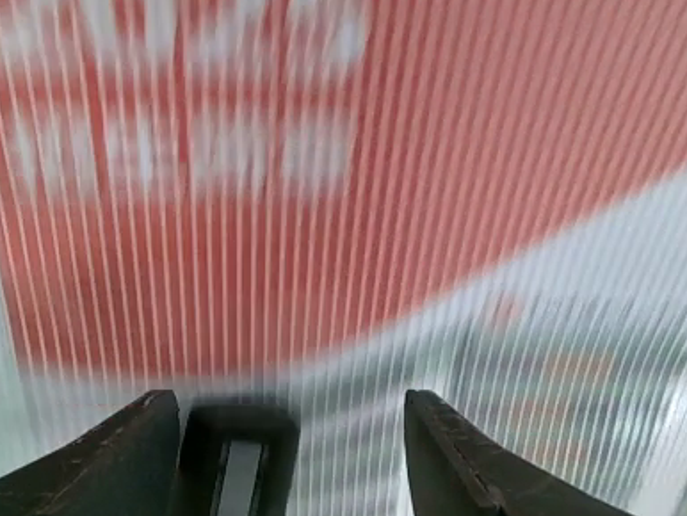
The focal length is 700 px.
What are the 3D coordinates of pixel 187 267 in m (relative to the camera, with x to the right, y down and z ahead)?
(-0.029, 0.002, 0.131)

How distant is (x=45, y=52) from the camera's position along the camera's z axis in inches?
4.50

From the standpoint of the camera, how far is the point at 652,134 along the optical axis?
0.138 meters

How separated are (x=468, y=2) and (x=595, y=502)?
8.4 centimetres

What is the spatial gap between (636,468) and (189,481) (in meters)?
0.117

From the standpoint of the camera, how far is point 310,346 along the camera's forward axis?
0.476 feet

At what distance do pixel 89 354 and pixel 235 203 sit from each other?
0.140ft

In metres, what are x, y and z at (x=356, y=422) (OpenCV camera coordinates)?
(0.003, 0.038, 0.159)

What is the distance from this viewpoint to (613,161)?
0.456 feet

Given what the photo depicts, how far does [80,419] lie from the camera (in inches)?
5.58

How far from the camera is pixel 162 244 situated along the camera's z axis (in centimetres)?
12.8

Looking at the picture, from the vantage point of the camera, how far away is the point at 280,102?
12.4 cm

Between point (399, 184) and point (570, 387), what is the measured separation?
0.233 feet

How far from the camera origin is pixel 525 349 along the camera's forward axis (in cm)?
16.0

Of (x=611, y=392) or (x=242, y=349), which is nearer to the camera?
(x=242, y=349)

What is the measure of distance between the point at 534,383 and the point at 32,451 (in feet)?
0.378

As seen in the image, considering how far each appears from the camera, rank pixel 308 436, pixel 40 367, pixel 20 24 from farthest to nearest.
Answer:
pixel 308 436 > pixel 40 367 > pixel 20 24

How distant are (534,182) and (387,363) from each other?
0.160ft

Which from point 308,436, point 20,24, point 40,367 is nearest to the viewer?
point 20,24

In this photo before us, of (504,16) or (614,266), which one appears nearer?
(504,16)

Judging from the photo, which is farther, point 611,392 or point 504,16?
point 611,392

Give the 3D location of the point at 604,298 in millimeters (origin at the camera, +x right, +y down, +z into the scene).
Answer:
(57, 9, 155)

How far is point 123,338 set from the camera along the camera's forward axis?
13.5cm
